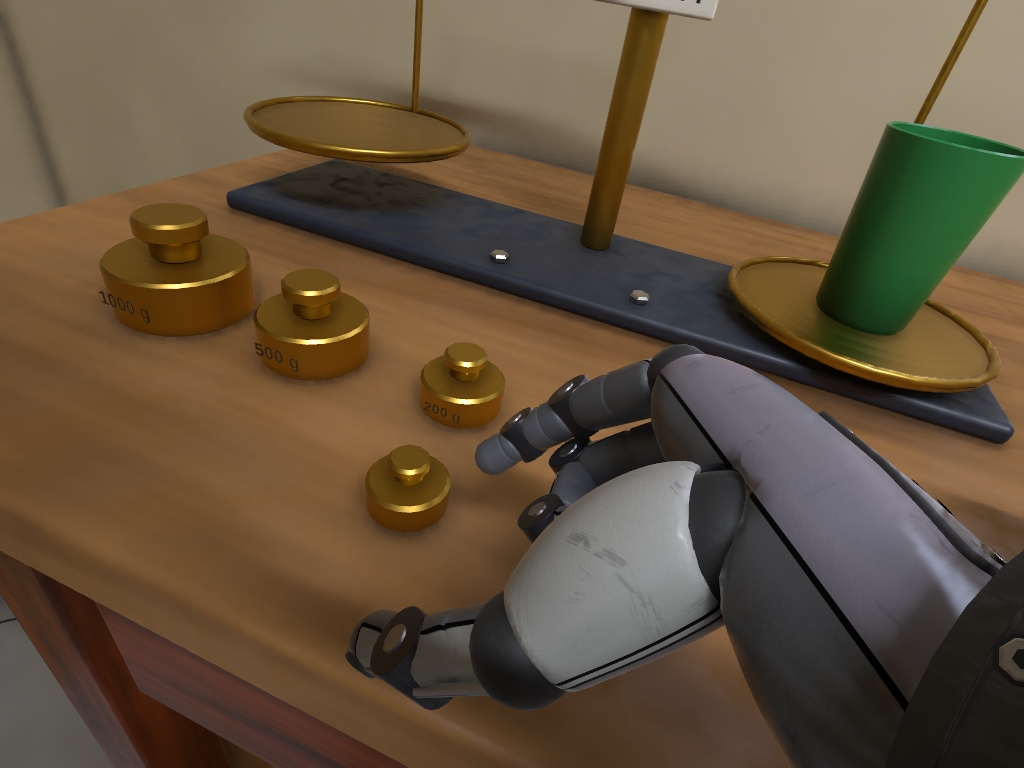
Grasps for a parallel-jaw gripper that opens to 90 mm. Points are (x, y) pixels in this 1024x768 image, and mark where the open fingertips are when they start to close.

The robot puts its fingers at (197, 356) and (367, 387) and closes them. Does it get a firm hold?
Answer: No

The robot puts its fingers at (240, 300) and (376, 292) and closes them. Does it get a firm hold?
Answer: No

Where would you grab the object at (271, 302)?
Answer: [[231, 341], [390, 334]]

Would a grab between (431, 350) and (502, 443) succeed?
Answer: Yes

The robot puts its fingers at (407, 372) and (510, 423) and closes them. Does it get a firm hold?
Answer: Yes

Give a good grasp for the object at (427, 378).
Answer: [[398, 389], [525, 403]]

